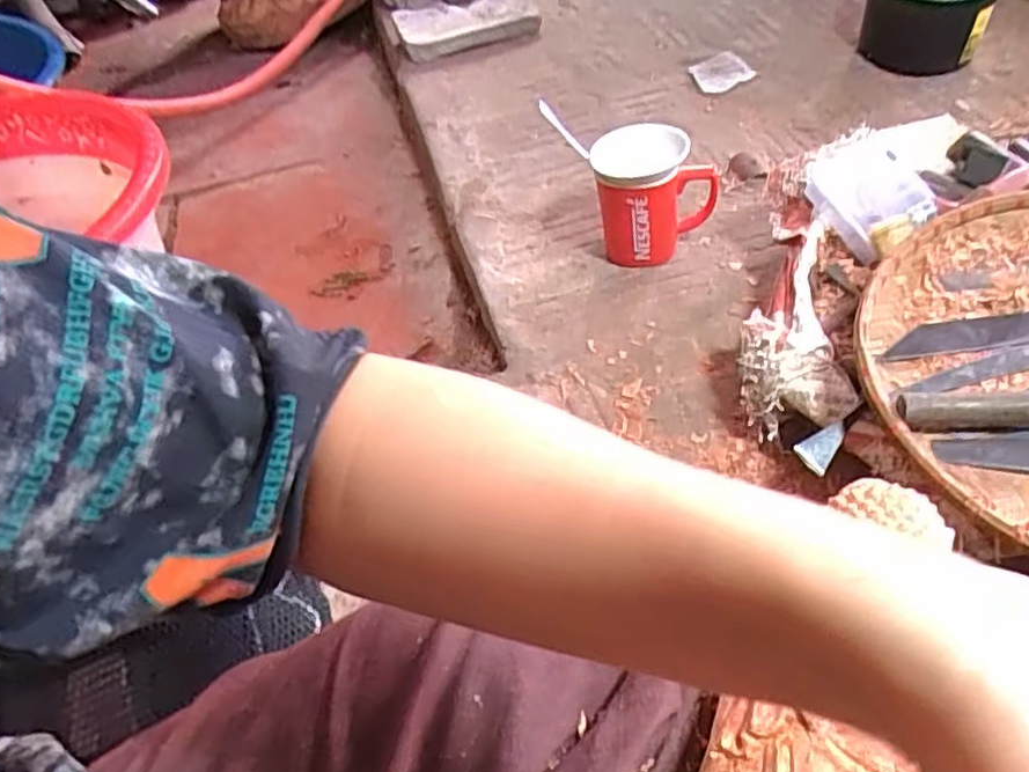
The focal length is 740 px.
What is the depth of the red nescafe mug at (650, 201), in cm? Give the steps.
Endpoints: (650, 122), (650, 267)
Actual size ~ 14.3 cm
Apparent size = 267 - 122 = 145 px
Distance from the camera = focal length * actual size / apparent size = 740 * 14.3 / 145 = 73.0 cm
